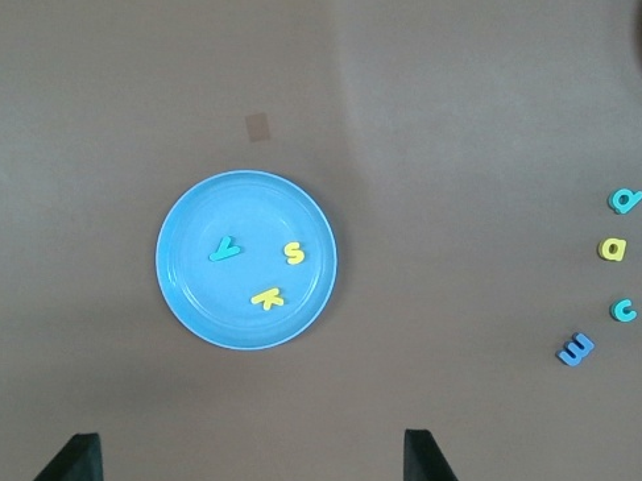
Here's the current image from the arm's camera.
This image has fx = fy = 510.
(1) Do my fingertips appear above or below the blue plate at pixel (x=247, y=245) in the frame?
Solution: Below.
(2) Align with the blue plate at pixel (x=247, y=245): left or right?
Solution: Left.
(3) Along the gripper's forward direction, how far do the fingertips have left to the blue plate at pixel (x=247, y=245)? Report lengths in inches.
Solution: About 16.4 inches.
